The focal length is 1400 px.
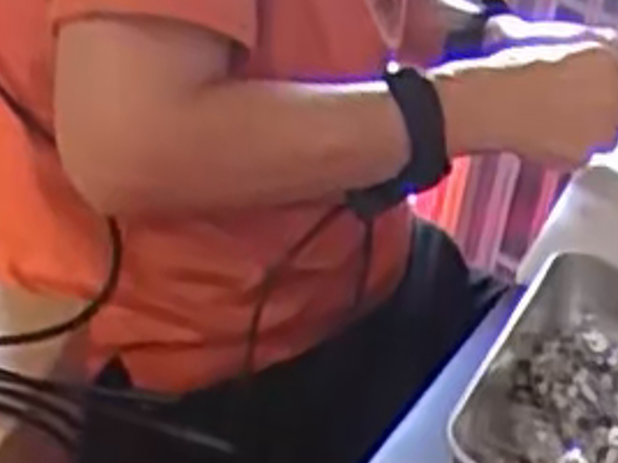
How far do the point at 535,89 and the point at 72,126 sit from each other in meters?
0.281

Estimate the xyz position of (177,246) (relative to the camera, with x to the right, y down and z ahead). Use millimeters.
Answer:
(-82, 10, 894)

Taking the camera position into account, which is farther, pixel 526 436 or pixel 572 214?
pixel 572 214

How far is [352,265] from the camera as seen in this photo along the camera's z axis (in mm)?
914

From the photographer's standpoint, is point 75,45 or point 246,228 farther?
point 246,228

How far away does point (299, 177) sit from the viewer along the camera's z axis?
0.861 meters

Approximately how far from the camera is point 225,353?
92.6 cm

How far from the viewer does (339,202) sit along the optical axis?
87.8cm

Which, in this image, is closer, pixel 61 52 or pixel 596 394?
pixel 596 394

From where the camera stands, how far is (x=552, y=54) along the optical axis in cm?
88.4

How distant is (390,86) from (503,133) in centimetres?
8.6

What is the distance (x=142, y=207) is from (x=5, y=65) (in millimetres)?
123

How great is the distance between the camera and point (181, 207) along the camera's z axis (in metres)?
0.878

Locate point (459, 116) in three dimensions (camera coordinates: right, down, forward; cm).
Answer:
(9.5, -7.2, 88.0)

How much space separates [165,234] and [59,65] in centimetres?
13.0

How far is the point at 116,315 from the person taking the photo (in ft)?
2.979

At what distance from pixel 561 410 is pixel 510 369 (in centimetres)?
3.3

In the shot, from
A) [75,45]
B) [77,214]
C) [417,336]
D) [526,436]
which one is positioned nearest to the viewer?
[526,436]

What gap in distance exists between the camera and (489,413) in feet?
2.108

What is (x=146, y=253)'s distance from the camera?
89.3 centimetres

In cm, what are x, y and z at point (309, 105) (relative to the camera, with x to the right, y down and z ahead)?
(0.0, -7.4, 82.5)

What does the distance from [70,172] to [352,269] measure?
0.188 meters

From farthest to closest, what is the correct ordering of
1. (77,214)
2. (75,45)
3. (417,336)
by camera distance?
1. (417,336)
2. (77,214)
3. (75,45)
